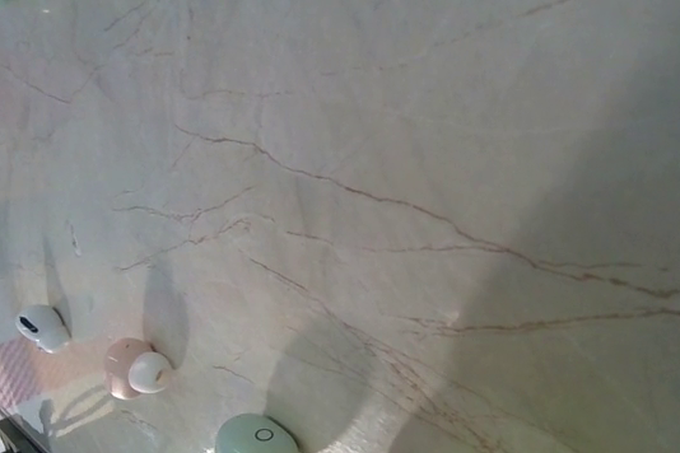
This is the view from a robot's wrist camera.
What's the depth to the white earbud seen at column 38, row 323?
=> 21.3 centimeters
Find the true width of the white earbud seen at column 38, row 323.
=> 1.5 centimeters
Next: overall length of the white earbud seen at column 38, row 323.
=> 2.2 centimeters
